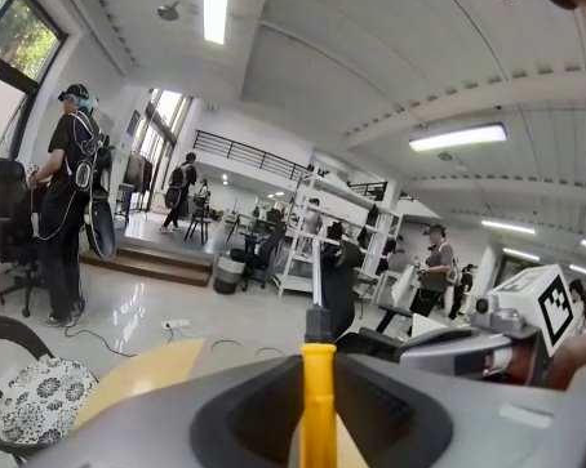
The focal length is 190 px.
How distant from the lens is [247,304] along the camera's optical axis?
2.263 metres

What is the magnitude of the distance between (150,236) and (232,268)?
6.079 ft

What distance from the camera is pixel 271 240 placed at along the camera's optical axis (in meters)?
2.908

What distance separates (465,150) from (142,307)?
434.7 cm

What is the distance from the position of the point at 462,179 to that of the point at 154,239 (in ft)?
18.037

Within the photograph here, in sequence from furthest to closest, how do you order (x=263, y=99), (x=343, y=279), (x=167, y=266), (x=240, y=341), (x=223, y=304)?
(x=263, y=99), (x=167, y=266), (x=223, y=304), (x=343, y=279), (x=240, y=341)

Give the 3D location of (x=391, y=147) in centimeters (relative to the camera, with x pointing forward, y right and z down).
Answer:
(302.3, 164.4, -152.5)

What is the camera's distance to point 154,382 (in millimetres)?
287

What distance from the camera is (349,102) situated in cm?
238.4

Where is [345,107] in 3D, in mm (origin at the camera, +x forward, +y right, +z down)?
(2528, 702, -1818)

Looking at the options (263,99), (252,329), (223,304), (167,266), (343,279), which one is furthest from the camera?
(263,99)

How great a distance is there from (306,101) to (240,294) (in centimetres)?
290.2

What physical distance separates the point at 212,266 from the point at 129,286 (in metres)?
1.242

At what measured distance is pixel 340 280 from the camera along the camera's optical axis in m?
1.156

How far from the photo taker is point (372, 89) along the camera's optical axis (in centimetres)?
197.8

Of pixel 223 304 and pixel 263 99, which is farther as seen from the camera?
pixel 263 99

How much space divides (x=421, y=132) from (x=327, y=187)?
5.147ft

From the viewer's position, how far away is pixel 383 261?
3.632m

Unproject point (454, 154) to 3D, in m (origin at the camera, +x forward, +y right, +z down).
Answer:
(2.347, 2.391, -1.304)

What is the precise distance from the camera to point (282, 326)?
6.424 ft

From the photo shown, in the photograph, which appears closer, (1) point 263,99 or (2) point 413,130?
(2) point 413,130

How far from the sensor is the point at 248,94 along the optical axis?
2.759 metres

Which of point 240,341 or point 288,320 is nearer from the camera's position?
point 240,341
